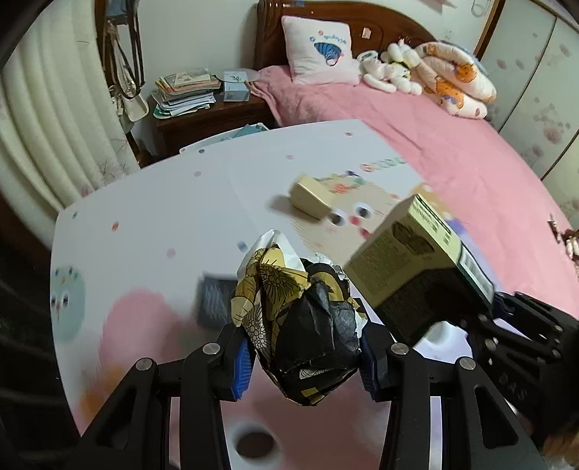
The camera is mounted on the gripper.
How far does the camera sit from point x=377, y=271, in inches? about 6.0 in
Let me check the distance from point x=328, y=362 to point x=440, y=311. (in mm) about 97 mm
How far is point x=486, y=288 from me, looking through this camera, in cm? about 11.2 cm
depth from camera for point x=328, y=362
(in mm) about 82 mm
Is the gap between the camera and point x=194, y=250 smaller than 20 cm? no
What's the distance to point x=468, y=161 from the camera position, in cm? about 78.2 cm
